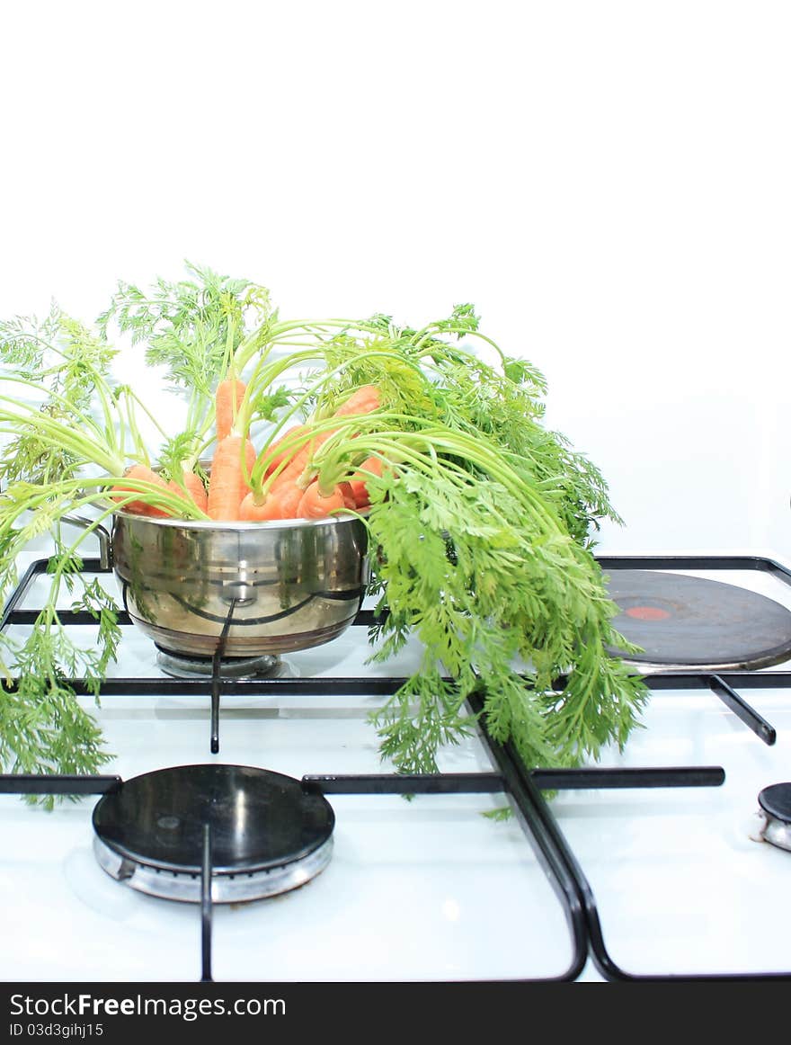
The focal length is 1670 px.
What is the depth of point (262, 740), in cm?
101.7
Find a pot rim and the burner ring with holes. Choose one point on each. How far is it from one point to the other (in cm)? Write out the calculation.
Pot rim: at (240, 522), depth ≈ 100.9 cm
Burner ring with holes: at (237, 823), depth ≈ 85.2 cm
Gap across the image ≈ 15.4 cm
Depth gap = 100.9 − 85.2 = 15.7 cm
Straight-line distance = √(gap across the image² + depth gap²) = √(15.4² + 15.7²) = 22.0 cm
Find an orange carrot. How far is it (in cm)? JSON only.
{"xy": [307, 449], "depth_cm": 110.7}
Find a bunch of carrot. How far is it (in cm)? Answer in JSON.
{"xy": [276, 473], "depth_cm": 109.9}
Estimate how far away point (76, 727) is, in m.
0.94
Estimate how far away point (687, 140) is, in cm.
137.9
